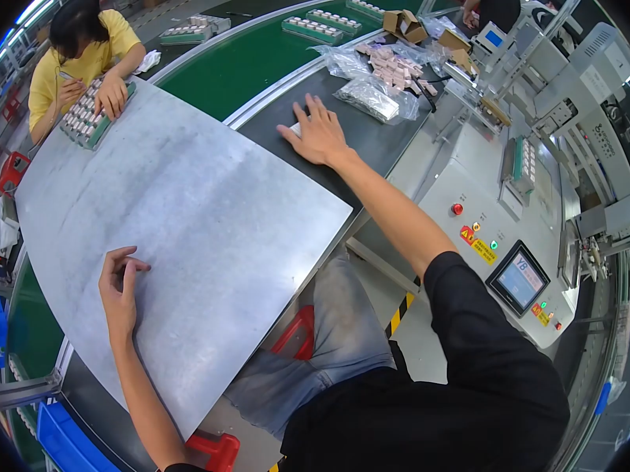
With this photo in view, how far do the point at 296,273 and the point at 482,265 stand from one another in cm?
44.4

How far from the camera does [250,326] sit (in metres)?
0.33

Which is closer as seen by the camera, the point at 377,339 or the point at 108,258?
the point at 108,258

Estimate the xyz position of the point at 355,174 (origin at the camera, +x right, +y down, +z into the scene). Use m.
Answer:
(0.064, -0.097, 0.367)

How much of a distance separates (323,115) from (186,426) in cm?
63.1

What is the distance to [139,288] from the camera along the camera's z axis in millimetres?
315

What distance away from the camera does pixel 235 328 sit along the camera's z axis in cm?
32.6

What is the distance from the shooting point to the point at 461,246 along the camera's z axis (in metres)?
0.48

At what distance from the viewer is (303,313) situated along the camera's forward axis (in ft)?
3.16

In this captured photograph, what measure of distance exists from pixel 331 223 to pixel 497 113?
19.87 inches

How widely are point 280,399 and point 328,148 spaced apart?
20.67 inches

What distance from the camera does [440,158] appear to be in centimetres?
62.5

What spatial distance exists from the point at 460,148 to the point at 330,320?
52.8 cm

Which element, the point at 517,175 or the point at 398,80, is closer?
the point at 517,175

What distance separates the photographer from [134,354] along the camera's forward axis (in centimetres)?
25.7

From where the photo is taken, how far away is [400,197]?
33.7 centimetres

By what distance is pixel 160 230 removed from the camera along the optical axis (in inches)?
13.63

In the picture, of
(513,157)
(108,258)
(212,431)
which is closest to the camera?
(108,258)

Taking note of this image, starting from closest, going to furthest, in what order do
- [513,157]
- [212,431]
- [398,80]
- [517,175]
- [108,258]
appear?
[108,258], [517,175], [513,157], [398,80], [212,431]

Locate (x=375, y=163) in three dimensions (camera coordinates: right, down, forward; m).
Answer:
(0.139, -0.165, 0.525)

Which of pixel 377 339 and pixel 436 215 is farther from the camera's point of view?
pixel 377 339

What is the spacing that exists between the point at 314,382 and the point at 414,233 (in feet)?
1.27

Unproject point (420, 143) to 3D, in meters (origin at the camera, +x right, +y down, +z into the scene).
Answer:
(0.319, -0.283, 0.648)
